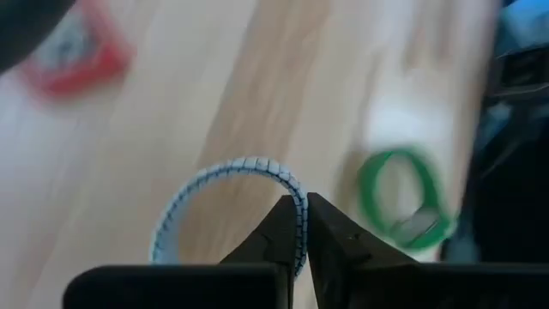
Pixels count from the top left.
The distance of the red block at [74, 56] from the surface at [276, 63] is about 0.098 meters.
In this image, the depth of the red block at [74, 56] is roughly 0.107 meters.
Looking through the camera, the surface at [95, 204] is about 0.119 meters away.
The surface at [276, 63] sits 0.163 meters from the camera.
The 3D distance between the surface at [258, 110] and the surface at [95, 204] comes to 0.091 meters.
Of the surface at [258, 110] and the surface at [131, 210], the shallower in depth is the surface at [131, 210].
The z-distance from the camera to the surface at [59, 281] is 0.113 meters.
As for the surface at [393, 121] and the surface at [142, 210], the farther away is the surface at [393, 121].
